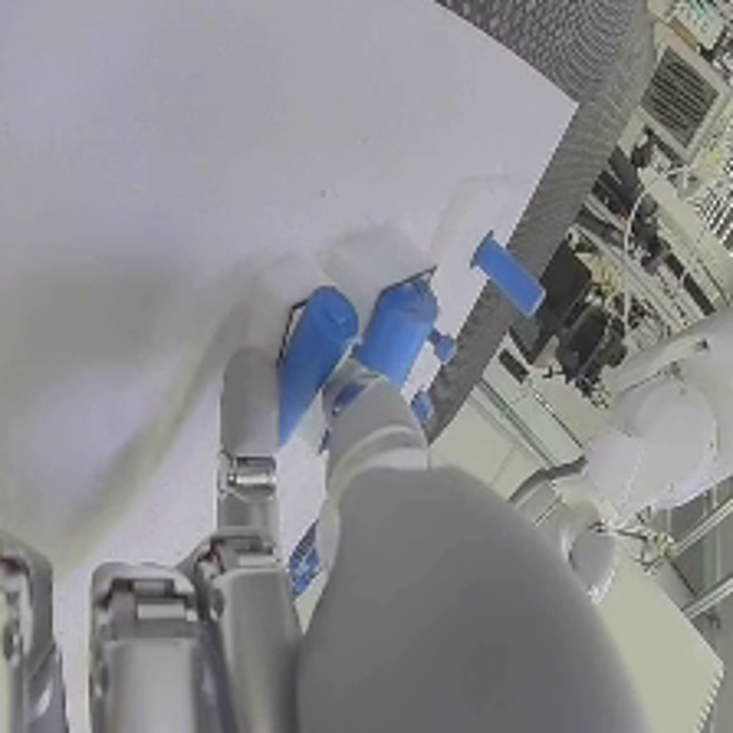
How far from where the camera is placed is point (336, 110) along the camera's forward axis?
109mm

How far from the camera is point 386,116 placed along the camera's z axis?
0.418ft

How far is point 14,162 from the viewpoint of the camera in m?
0.05

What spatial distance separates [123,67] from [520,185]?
0.26 metres

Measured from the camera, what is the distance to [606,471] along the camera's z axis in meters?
0.35

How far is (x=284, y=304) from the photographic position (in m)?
0.12

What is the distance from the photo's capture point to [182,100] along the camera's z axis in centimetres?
7.4

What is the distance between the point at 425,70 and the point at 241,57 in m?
0.07

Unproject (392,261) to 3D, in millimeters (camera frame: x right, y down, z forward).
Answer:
(9, -28, 151)

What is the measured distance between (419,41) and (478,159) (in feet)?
0.28

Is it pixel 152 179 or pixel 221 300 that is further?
pixel 221 300

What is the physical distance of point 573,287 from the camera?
5.837 feet

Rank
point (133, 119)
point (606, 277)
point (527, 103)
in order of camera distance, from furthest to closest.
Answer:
point (606, 277) → point (527, 103) → point (133, 119)

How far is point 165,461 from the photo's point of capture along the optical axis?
123mm

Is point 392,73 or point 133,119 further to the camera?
point 392,73

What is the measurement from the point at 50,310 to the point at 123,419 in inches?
1.41

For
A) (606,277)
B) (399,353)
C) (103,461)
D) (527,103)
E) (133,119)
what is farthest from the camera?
(606,277)

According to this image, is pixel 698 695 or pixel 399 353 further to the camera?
pixel 698 695

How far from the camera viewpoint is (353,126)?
118mm

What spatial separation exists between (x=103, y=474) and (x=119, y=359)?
3.0cm

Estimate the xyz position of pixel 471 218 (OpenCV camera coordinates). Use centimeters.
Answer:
(5.4, -6.3, 22.9)

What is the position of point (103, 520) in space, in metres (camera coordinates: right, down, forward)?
(-0.076, 0.033, 0.109)

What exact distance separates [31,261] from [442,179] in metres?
0.15
